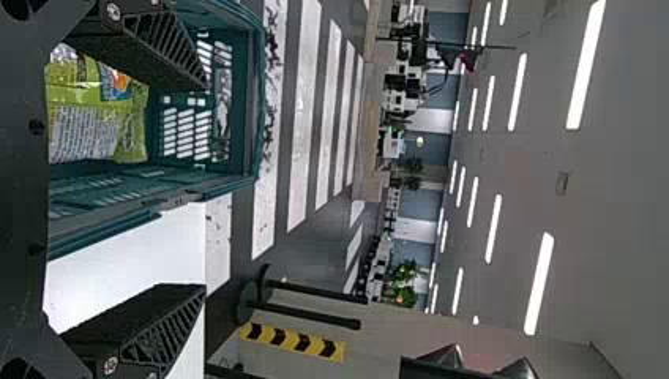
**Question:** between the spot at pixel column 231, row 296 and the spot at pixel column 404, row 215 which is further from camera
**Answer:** The spot at pixel column 404, row 215.

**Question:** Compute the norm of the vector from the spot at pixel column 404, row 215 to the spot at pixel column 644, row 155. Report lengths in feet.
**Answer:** 39.4 feet.

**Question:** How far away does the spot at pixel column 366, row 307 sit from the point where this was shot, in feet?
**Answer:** 10.0 feet.

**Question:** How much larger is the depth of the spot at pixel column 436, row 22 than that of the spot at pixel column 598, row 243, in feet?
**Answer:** 34.0 feet.

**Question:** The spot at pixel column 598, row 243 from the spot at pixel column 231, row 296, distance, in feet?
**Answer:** 9.7 feet.

